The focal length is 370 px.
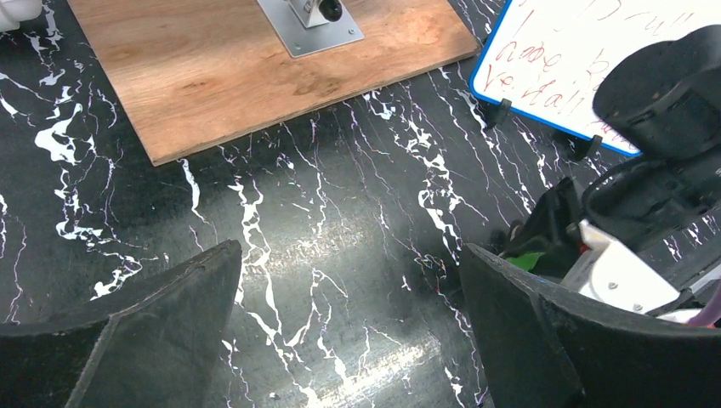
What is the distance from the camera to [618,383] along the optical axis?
0.200 ft

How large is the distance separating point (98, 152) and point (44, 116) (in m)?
0.052

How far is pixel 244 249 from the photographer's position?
32.5 cm

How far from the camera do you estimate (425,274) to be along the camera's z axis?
376 millimetres

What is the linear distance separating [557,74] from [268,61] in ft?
1.155

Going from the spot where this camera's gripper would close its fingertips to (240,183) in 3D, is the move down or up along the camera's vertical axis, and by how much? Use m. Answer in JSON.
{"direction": "up", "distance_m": 0.041}

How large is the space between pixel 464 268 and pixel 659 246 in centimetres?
53.5

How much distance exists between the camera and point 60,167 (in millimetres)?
298

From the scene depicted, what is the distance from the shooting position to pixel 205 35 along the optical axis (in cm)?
36.8

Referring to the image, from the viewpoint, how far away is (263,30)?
0.393 meters

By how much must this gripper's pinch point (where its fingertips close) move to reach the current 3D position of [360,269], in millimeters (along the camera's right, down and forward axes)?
(8, 41, 205)

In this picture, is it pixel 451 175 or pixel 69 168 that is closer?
pixel 69 168

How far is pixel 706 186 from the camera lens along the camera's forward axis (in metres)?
0.236

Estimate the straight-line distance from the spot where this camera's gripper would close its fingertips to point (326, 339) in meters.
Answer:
0.200

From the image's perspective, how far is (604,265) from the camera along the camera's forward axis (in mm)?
231

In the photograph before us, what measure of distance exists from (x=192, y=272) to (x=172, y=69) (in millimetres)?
306

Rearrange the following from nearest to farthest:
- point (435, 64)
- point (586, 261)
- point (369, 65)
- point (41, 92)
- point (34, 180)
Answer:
point (586, 261), point (34, 180), point (41, 92), point (369, 65), point (435, 64)

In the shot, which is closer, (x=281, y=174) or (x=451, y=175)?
(x=281, y=174)

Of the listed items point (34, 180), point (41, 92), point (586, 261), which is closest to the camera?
point (586, 261)

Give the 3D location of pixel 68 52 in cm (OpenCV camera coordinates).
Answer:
(-25.9, -14.1, 32.9)

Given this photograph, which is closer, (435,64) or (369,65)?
(369,65)

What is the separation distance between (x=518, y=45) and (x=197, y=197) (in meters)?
0.397

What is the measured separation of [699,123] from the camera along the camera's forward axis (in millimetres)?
213

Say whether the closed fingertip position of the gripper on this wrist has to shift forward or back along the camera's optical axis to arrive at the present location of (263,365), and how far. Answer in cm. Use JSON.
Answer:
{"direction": "forward", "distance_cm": 15.0}

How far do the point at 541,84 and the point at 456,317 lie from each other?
0.311 m

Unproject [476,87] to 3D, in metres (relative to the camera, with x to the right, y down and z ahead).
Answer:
(0.152, -0.149, 0.453)

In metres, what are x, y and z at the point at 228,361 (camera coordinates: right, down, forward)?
(-0.100, 0.123, 0.292)
